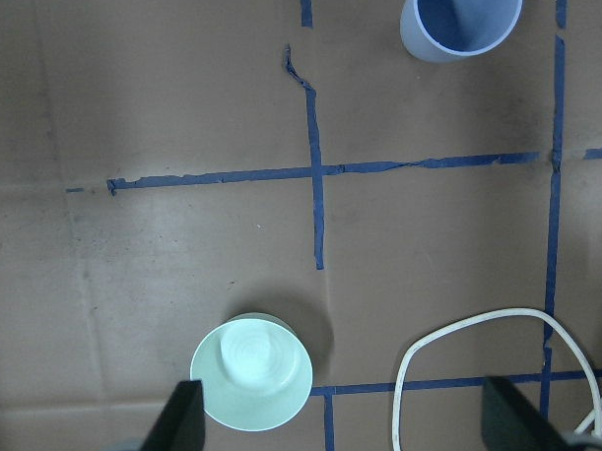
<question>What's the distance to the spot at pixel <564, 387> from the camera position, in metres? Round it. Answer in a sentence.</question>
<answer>That's 0.49 m.</answer>
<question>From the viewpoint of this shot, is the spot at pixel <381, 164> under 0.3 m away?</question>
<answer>No</answer>
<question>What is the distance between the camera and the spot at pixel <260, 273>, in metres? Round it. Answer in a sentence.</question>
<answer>It's 0.47 m away.</answer>
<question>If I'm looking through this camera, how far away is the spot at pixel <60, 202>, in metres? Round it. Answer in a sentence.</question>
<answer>It's about 0.46 m away.</answer>
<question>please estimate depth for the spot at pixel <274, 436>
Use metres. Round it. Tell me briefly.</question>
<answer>Estimated at 0.51 m.</answer>
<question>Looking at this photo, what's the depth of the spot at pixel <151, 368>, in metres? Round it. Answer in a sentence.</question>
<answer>The camera is 0.49 m from the spot at pixel <151, 368>.</answer>
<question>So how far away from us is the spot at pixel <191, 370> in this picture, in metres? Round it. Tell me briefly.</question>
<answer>Looks like 0.45 m.</answer>
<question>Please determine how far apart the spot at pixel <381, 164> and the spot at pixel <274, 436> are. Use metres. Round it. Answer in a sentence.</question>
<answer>I'd say 0.32 m.</answer>
